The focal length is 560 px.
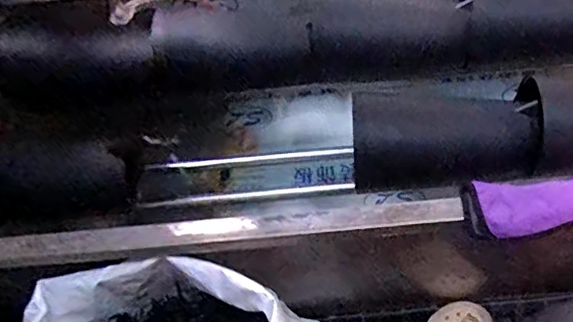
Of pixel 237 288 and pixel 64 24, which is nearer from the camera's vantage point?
pixel 237 288

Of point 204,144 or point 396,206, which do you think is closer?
point 396,206

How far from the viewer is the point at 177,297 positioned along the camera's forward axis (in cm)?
85.7

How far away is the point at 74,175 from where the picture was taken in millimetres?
1055

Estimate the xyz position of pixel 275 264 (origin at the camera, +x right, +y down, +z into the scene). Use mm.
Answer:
(-13, 157, 856)

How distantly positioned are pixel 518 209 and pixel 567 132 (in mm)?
127

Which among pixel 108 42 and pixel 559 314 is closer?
pixel 559 314

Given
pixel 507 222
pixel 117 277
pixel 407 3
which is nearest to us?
pixel 507 222

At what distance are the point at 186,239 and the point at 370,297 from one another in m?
0.392

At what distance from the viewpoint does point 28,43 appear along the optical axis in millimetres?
981

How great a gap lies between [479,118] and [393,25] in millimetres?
313

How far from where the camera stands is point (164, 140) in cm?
112.7

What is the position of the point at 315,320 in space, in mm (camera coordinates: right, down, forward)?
(53, 281, 979)

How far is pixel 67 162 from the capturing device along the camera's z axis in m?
1.063

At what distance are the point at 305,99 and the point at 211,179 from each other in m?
0.233

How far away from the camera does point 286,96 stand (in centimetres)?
109.1

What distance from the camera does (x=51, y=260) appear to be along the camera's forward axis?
77.4 cm

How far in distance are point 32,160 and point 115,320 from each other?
13.62 inches

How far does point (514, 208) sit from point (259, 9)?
1.863ft

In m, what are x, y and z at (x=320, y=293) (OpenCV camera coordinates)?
(0.058, 0.222, 0.931)

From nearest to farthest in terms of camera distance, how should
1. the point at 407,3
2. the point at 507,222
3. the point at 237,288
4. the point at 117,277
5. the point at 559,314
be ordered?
the point at 559,314 < the point at 507,222 < the point at 237,288 < the point at 117,277 < the point at 407,3

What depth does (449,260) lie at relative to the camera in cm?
90.0

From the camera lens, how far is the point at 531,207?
2.023ft
